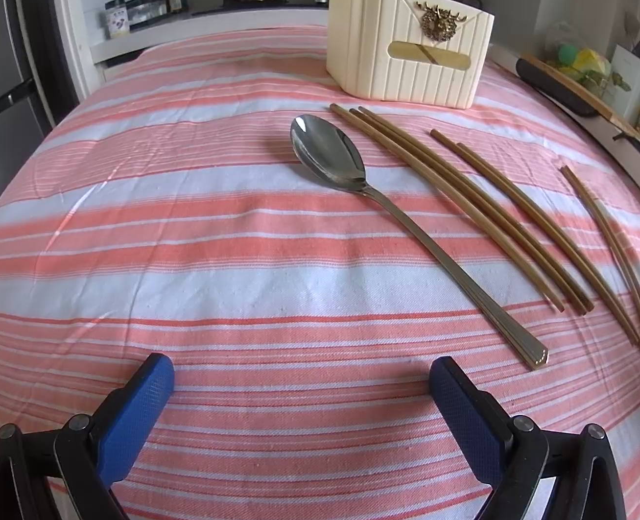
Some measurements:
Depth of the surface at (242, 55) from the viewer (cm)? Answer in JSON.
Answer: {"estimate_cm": 36.5}
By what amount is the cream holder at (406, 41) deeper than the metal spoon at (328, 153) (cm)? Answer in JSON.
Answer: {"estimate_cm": 4.7}
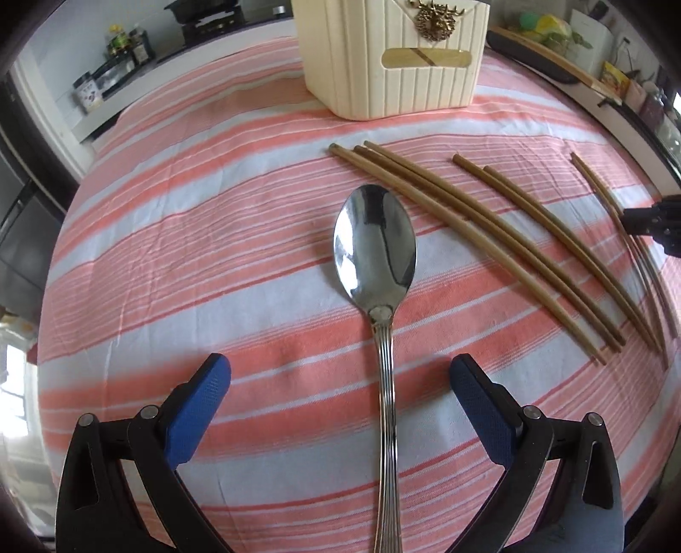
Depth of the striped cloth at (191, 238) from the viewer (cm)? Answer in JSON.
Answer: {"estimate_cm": 14.9}
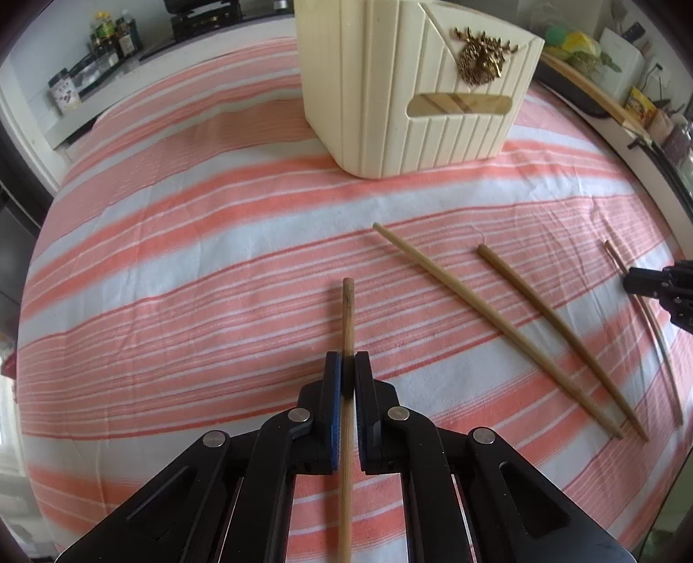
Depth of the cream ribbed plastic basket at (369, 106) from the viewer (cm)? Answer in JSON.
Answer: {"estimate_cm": 13.3}
